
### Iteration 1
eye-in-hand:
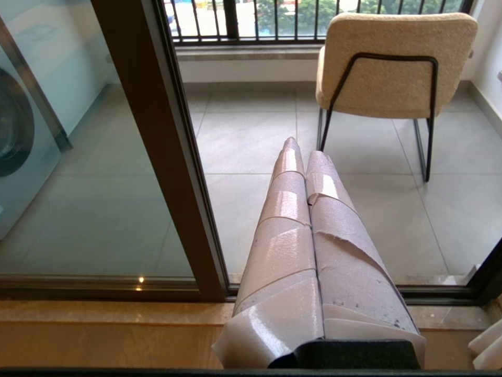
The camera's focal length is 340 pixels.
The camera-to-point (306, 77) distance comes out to 2.32 metres.
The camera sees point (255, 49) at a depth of 2.24 metres.
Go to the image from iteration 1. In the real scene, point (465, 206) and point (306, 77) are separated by 1.31 metres, point to point.

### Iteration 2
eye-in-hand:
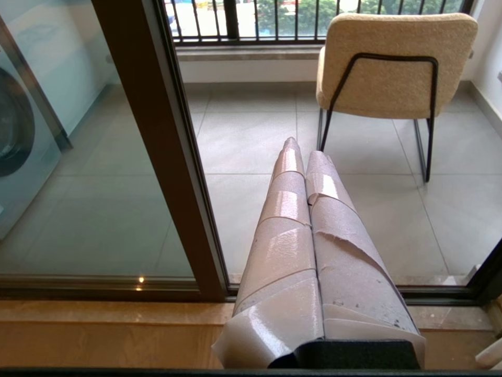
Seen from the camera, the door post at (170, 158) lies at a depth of 0.80 metres.
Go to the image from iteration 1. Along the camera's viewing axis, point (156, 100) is 0.69 metres out.
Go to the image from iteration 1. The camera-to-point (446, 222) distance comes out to 1.51 metres.
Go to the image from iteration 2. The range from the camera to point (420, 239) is 1.45 metres.
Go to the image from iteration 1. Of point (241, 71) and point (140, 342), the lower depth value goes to point (140, 342).
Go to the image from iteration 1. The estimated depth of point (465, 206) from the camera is 1.56 metres.
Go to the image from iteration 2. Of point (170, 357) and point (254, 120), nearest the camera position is point (170, 357).
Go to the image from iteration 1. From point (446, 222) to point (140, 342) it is 1.38 metres.
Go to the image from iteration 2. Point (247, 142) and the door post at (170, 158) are 1.26 metres apart.
